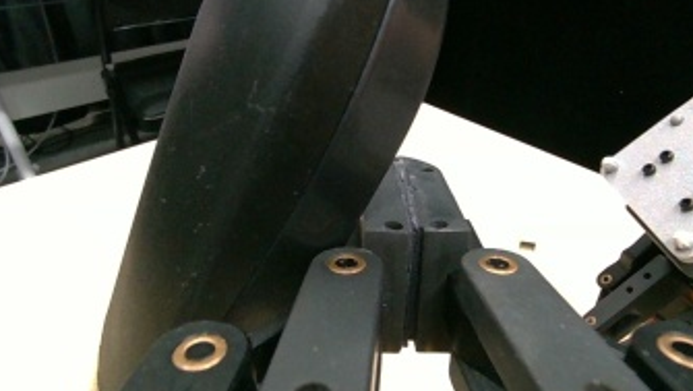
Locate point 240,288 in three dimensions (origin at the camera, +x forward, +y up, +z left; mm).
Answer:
(82, -17, 19)

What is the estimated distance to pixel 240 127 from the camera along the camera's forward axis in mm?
80

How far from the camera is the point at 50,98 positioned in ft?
4.954

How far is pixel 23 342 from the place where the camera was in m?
0.287

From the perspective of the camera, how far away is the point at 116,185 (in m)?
0.437

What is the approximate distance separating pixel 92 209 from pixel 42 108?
4.556 ft

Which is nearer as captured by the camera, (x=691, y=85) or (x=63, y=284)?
(x=63, y=284)

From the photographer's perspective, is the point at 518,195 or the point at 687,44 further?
the point at 687,44

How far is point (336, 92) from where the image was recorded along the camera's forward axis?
0.244ft

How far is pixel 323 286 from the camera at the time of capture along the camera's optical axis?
0.234ft

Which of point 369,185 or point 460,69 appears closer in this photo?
point 369,185

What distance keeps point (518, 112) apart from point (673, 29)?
37.1cm

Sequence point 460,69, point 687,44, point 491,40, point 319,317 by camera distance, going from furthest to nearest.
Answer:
point 460,69, point 491,40, point 687,44, point 319,317

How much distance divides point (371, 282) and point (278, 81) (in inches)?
1.44

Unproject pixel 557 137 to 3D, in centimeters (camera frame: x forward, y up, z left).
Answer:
(106.8, 14.1, -51.3)

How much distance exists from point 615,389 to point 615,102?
1065 mm

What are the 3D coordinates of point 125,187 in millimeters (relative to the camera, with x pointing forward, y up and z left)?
(435, 8, 210)

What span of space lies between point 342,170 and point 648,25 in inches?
39.89

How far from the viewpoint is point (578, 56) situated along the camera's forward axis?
958mm

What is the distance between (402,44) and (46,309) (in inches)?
13.02

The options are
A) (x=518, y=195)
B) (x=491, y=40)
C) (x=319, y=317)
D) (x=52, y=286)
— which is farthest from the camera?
(x=491, y=40)

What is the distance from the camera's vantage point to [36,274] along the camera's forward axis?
0.337 metres

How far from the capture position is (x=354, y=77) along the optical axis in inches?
2.91
